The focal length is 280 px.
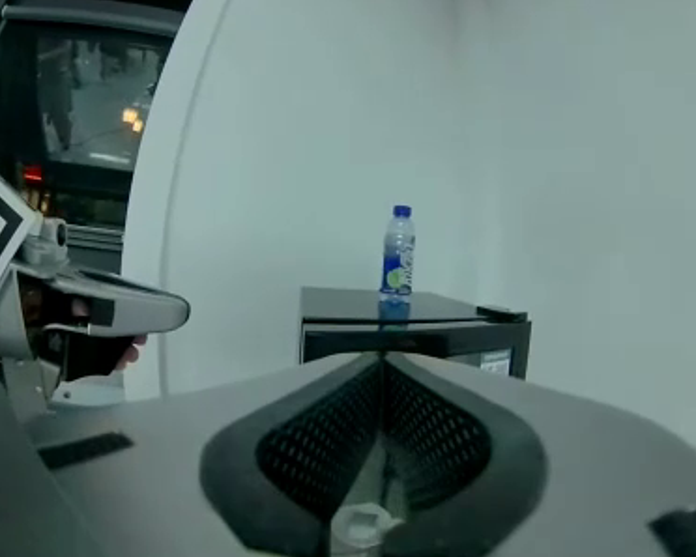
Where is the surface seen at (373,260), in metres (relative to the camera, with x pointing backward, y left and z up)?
(-0.855, -0.076, 0.052)

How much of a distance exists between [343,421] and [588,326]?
834mm

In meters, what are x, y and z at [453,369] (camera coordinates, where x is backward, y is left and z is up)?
(-0.101, -0.038, -0.035)

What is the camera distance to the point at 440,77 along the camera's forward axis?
886mm

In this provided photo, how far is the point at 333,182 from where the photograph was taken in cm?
78.0

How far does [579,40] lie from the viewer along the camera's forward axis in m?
0.499

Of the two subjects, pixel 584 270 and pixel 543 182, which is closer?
pixel 584 270

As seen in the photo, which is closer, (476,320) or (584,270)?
(476,320)

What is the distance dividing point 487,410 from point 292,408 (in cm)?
5.3

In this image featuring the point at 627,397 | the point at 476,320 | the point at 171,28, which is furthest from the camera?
the point at 171,28

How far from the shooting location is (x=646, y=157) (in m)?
0.428

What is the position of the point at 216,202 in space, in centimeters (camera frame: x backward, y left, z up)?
(-67.0, 33.4, 17.8)

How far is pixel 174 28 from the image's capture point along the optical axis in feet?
2.298

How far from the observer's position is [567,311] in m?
0.672

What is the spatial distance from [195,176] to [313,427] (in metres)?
0.730

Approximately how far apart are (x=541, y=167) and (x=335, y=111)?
2.209ft

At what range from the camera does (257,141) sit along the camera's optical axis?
685mm

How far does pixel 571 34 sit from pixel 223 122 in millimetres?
1112

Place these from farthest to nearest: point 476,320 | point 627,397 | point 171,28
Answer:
1. point 171,28
2. point 627,397
3. point 476,320

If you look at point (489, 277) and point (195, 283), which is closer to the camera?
point (195, 283)

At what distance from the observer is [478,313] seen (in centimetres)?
51.5

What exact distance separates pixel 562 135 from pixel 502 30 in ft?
1.873

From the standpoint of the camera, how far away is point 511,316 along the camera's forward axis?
451 mm
